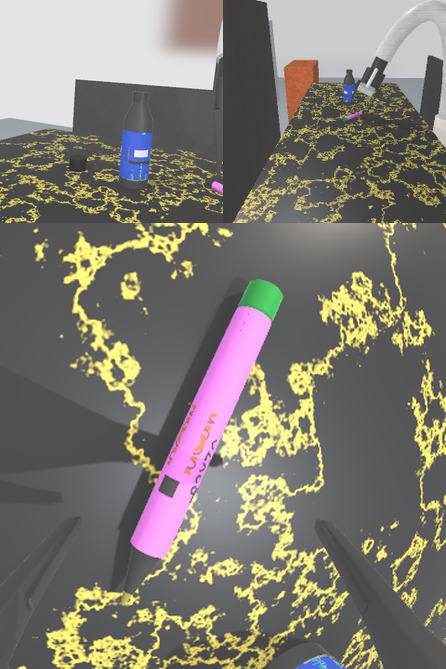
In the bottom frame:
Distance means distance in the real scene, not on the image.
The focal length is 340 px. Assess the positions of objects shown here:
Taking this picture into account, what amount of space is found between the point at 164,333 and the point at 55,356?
0.041 metres

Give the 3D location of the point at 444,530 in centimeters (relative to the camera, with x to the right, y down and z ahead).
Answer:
(19.6, 7.4, 25.0)

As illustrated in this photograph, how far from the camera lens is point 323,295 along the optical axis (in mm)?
151

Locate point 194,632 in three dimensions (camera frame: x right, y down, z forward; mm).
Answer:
(-12, 93, 152)

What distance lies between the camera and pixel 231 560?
153mm

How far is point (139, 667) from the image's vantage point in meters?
0.142

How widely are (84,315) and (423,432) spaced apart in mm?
214

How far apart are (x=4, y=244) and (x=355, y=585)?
0.512ft

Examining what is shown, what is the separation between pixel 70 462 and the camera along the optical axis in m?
0.115

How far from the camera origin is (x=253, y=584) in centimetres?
16.2

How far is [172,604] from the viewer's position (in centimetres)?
14.4

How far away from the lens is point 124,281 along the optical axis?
112 millimetres

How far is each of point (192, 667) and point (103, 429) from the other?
13.5cm

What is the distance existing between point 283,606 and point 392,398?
0.136 m

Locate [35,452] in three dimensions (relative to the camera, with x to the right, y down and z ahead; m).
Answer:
(-0.067, 0.002, 0.108)

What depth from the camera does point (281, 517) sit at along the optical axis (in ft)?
0.529

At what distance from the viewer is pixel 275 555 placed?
164mm
